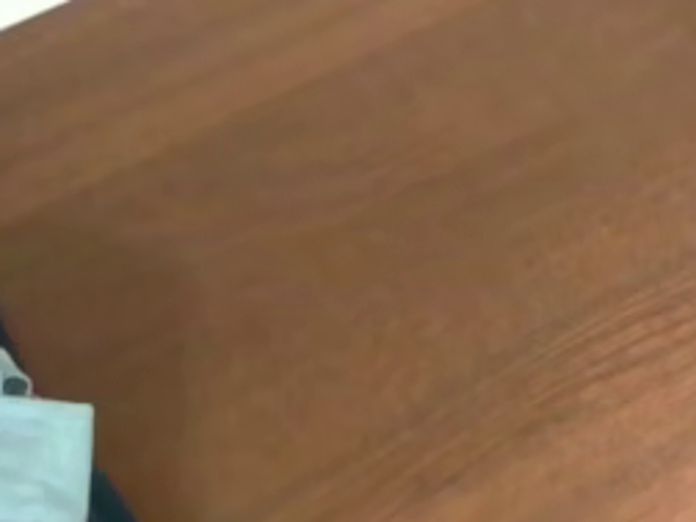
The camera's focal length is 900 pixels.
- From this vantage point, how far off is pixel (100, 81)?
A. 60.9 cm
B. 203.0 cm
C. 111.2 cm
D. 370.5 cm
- A.
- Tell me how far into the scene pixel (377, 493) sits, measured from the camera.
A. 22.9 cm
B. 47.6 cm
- B.
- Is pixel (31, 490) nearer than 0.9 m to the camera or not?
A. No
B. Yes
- B.
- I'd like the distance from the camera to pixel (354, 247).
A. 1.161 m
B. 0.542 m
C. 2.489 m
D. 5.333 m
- B.
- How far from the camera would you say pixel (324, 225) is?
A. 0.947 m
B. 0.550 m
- B.
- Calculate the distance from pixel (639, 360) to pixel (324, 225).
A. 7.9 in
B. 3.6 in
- A.
